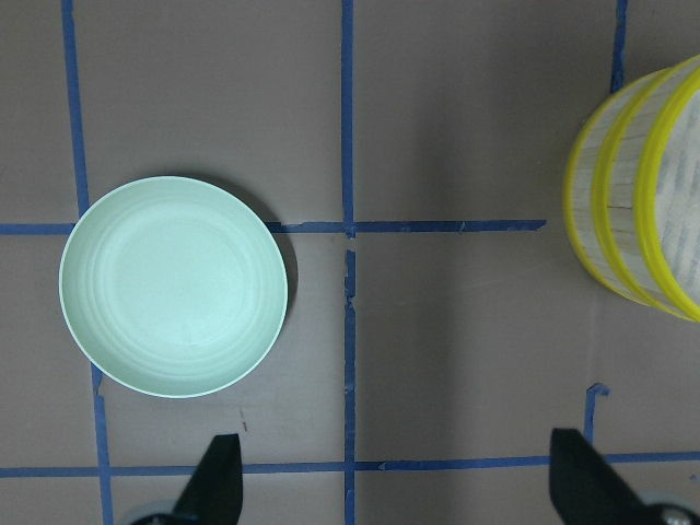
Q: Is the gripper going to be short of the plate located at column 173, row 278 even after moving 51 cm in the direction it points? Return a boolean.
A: false
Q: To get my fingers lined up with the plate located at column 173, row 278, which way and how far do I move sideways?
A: 18.1 cm to the left to line up with the plate located at column 173, row 278.
